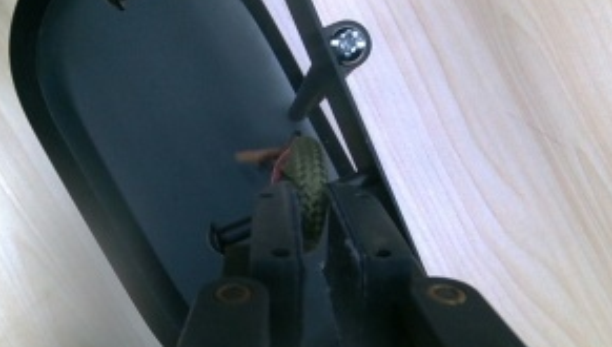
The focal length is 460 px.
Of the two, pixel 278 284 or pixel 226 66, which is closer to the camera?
pixel 278 284

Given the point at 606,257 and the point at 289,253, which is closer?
the point at 289,253

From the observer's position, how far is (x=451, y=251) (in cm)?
31.3

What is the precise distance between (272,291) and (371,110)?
0.784 feet

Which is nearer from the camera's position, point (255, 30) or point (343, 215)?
point (343, 215)

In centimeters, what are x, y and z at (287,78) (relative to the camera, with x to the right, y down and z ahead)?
(-1.3, -6.0, 29.3)

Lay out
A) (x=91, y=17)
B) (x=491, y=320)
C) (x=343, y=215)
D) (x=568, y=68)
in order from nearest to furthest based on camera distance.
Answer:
(x=491, y=320) → (x=343, y=215) → (x=91, y=17) → (x=568, y=68)

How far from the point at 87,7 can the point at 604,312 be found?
0.399m

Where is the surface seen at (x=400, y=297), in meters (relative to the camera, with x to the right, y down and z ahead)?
(0.016, 0.021, 0.076)

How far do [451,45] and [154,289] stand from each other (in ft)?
0.819

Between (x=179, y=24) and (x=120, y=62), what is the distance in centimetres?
4.4

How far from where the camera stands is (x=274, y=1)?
0.293m

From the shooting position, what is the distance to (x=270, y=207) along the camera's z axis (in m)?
0.097

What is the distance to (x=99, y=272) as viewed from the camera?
29.1 centimetres

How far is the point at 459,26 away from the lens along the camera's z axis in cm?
30.5

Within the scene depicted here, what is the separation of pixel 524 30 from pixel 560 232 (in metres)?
0.136

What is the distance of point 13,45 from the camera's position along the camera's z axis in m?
0.254

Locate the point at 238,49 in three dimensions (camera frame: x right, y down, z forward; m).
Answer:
(-0.043, -0.078, 0.289)

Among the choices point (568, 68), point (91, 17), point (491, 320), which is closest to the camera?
point (491, 320)

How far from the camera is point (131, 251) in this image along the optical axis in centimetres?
29.0

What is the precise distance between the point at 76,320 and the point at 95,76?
162 mm

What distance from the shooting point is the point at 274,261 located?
0.077m

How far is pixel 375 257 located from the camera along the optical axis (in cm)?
7.6
